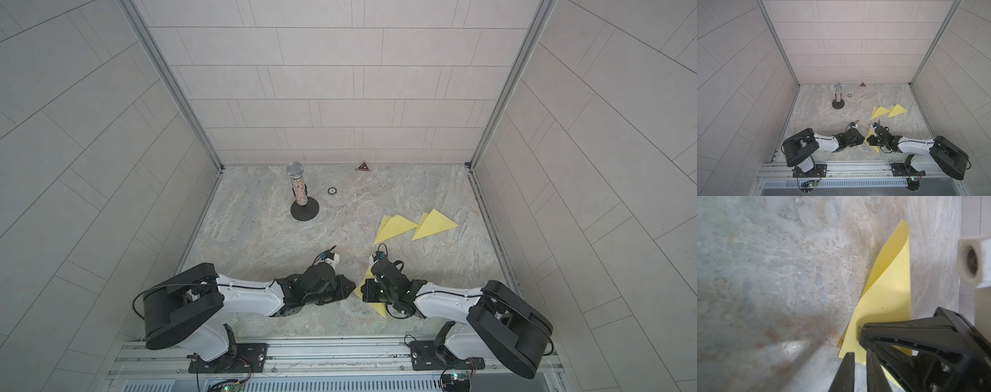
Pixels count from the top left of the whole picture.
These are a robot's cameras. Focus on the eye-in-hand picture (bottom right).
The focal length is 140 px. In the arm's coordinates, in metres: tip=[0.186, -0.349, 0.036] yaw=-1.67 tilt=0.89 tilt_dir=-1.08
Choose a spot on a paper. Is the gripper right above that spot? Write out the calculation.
Paper: at (892, 288)
Going straight down, the gripper lands at: (841, 344)
Offset right in the image ≈ 0.056 m
Offset up in the image ≈ 0.039 m
Image right, in the arm's axes = (cos(yaw), sin(yaw)) = (cos(-1.67), sin(-1.67)) = (-0.099, -0.995)
Image up, in the arm's axes = (-sin(yaw), cos(yaw)) = (0.995, -0.099)
Move = offset right × image right + offset up × image up = 0.056 × (-0.099, -0.995) + 0.039 × (0.995, -0.099) = (0.033, -0.060) m
New position = tip + move = (0.186, -0.349) + (0.033, -0.060) = (0.219, -0.409) m
Length of the move = √(0.033² + (-0.060)²) = 0.068 m
Lined up (within 0.02 m)? 0.068 ≥ 0.02, so no
